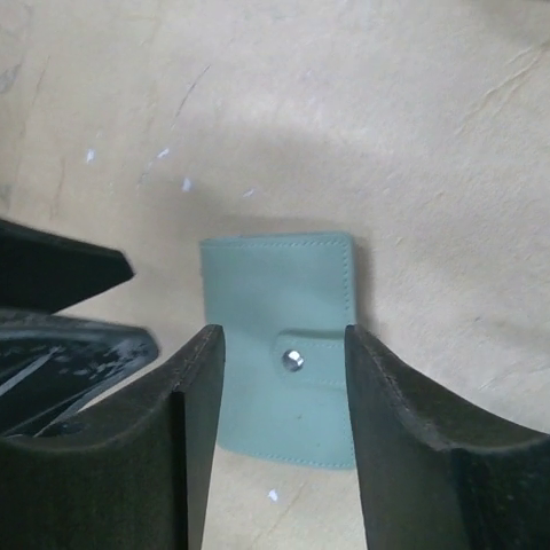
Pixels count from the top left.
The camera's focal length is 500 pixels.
1. Looking down the gripper's axis, how far ahead of the tips is the green cover at [277, 277], in centimetres?
approx. 5.9 cm
2. How much left-right adjustment before the fingers are lined up with the green cover at [277, 277], in centimetres?
left: 0.3 cm
